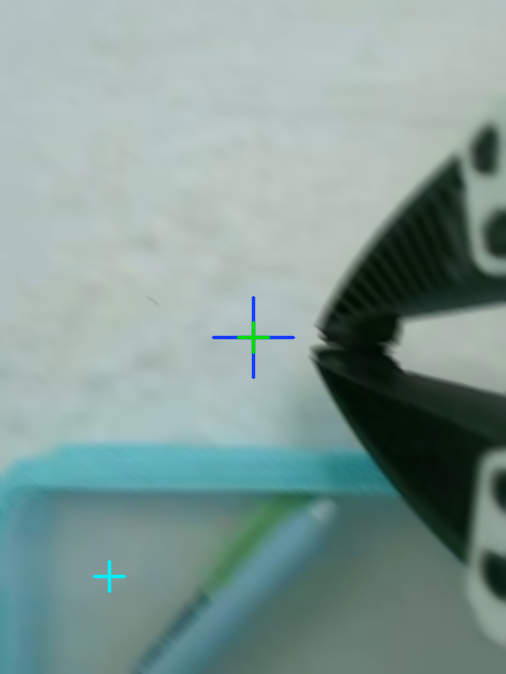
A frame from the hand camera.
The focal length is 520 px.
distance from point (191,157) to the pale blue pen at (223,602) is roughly 15.1 cm
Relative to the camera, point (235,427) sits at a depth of 17.5 cm.
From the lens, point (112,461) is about 18.0 cm away.
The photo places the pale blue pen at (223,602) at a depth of 16.0 cm.
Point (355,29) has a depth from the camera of 17.9 cm.
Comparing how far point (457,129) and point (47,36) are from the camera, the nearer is point (457,129).
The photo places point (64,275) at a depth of 19.9 cm.
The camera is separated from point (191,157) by 19.1 cm.
